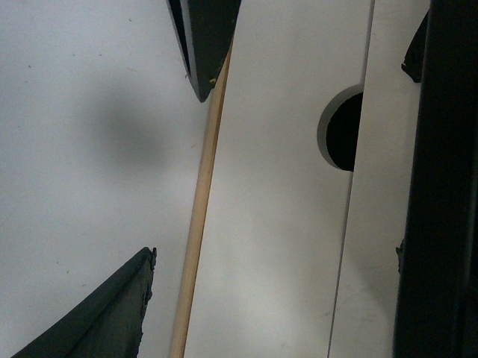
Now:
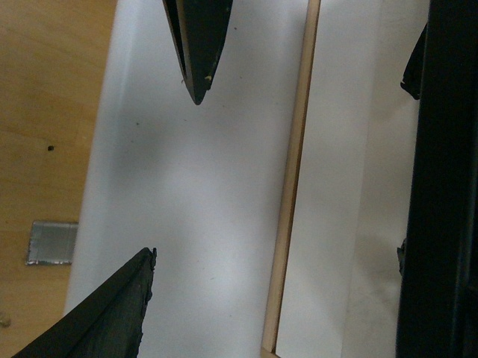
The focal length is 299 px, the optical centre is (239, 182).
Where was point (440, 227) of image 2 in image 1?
on the gripper
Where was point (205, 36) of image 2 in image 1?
on the gripper
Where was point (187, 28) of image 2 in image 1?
on the gripper
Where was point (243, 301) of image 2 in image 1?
hidden
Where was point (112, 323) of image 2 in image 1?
on the gripper
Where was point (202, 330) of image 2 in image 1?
out of view
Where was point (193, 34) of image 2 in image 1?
on the gripper
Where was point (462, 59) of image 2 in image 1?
on the gripper
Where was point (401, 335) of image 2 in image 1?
on the gripper
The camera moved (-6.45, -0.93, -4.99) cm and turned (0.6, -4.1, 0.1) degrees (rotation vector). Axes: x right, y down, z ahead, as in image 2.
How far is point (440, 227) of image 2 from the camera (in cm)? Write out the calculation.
In image 1: it moves with the camera, so can't triangulate
Depth ≈ 7.2 cm
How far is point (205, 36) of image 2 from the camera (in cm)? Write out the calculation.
In image 1: it moves with the camera, so can't triangulate
Depth ≈ 9.8 cm
